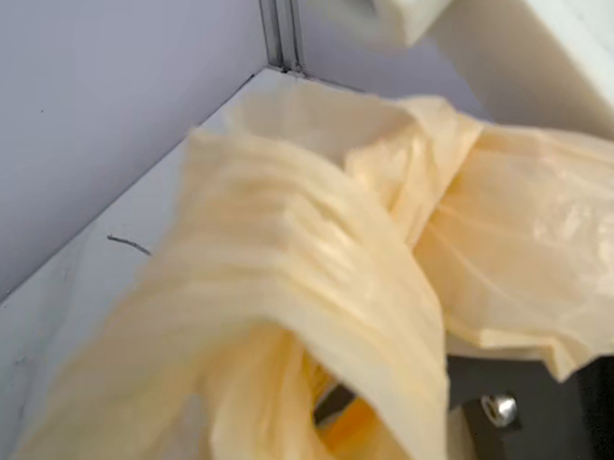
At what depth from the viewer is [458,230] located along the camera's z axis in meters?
0.082

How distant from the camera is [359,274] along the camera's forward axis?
0.225 feet

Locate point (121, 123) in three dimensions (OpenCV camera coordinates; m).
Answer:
(-0.153, -0.083, 0.590)

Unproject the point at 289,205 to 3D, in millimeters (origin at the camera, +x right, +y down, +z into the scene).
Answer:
(-1, -2, 70)

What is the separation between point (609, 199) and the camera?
0.256ft

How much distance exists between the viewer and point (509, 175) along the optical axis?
0.268ft

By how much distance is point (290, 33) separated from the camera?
0.740 m

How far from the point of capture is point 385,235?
0.071 metres

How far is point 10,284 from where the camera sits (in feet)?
1.735

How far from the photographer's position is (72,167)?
555 mm

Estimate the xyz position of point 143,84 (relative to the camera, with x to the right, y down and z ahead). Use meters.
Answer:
(-0.137, -0.118, 0.604)

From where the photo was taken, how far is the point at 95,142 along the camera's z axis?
0.570 m

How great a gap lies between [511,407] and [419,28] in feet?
0.198
